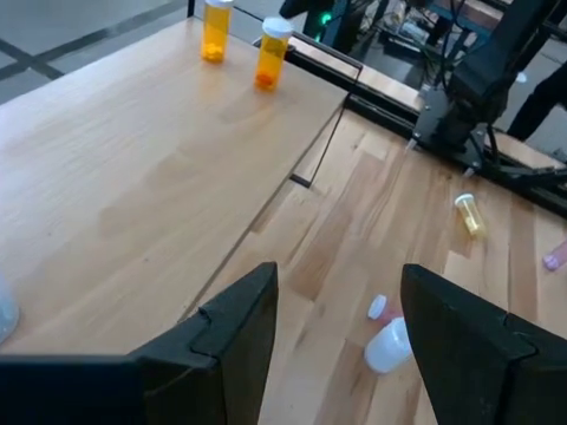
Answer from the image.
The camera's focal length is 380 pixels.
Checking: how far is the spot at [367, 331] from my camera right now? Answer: 39.4 centimeters
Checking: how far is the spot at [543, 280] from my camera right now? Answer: 50.1 centimeters
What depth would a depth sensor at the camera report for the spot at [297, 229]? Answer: 46.2 centimeters
